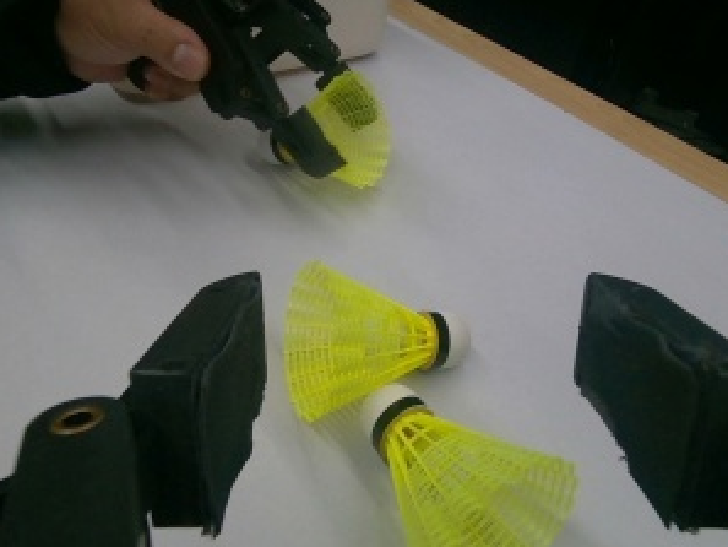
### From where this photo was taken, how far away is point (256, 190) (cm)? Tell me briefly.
Somewhere near 33.5 cm.

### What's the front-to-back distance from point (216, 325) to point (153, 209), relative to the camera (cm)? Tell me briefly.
By about 23.4 cm.

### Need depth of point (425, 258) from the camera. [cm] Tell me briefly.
30.4 cm.

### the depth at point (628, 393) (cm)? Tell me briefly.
8.2 cm.

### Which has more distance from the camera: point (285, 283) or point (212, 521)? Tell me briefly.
I think point (285, 283).

